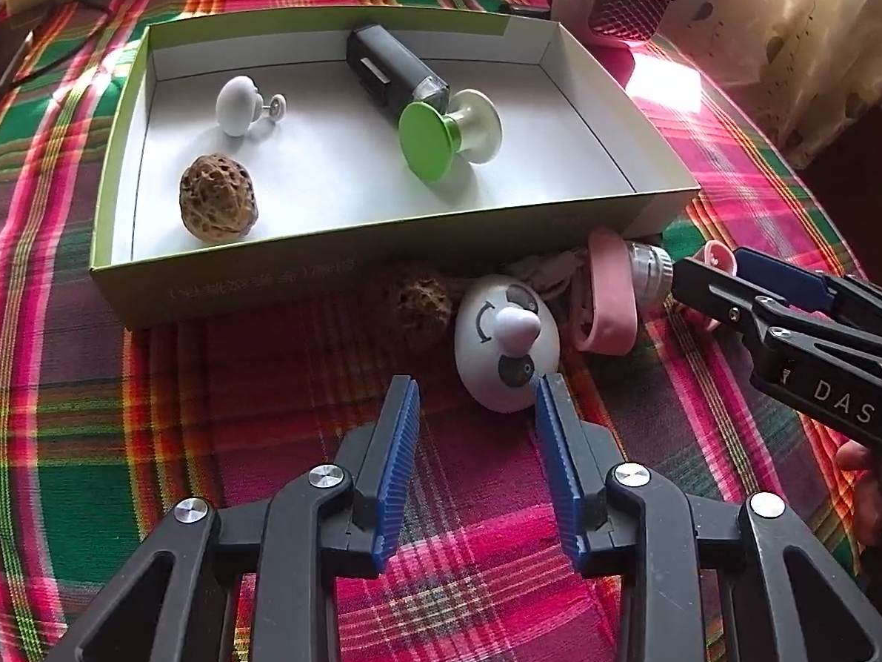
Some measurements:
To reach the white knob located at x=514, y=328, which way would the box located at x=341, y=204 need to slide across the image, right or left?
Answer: Right
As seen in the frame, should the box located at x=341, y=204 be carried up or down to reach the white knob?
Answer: Down
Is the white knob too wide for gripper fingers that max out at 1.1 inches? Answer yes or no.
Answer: No
